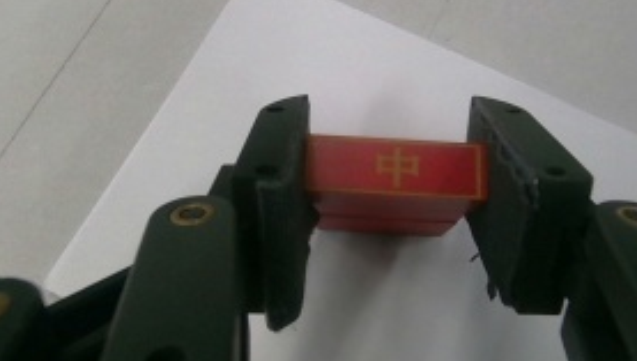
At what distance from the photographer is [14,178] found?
0.469ft

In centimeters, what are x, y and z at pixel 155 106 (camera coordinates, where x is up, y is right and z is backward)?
(2.1, -4.6, -14.4)

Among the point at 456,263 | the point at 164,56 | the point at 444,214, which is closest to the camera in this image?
the point at 444,214

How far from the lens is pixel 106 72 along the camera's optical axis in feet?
0.488

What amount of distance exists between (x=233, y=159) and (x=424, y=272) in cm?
5.9

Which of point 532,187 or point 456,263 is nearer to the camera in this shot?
point 532,187

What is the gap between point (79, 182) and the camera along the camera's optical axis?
0.463 feet

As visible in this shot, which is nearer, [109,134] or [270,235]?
[270,235]

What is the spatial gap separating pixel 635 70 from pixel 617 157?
29 millimetres

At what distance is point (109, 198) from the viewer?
137 millimetres

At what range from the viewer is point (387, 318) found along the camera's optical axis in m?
0.123

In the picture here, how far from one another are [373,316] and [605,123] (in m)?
0.083

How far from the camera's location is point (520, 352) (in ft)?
0.387

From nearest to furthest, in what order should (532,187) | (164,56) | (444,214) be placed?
(532,187) → (444,214) → (164,56)

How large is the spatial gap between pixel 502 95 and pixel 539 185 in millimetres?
70

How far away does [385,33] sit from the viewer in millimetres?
144

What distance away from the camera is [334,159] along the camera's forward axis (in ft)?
0.283

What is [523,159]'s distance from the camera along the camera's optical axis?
3.09 inches

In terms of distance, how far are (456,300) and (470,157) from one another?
51mm

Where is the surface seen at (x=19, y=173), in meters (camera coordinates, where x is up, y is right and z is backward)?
(0.002, -0.082, -0.143)

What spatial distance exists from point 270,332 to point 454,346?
45mm

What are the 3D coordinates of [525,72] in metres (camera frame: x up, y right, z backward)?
(0.031, 0.059, -0.139)

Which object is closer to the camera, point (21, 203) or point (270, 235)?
point (270, 235)
